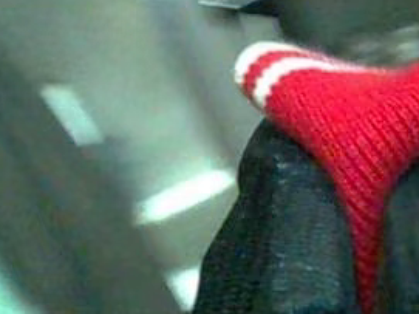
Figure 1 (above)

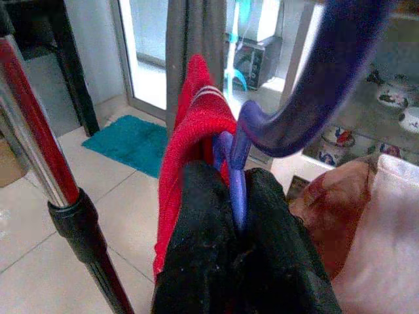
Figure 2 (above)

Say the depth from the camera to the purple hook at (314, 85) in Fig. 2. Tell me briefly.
I'd say 2.3in.
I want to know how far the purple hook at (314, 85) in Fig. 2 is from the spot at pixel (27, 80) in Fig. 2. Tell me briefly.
roughly 6.3in
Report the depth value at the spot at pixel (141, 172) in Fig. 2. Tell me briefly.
I'd say 48.0in.
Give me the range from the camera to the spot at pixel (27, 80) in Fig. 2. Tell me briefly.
I'd say 5.9in.
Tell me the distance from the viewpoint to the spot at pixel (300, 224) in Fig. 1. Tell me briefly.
Somewhere near 2.5in.
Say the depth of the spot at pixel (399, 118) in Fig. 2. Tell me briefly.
About 22.2in.
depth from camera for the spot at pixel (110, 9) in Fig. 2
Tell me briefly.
Its depth is about 52.4in.
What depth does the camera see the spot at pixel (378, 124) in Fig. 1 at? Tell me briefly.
I'd say 2.6in.
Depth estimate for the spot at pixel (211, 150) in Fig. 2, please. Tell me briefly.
The spot at pixel (211, 150) in Fig. 2 sits about 4.0in away.
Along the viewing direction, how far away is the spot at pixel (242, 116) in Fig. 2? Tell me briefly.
Somewhere near 2.5in.
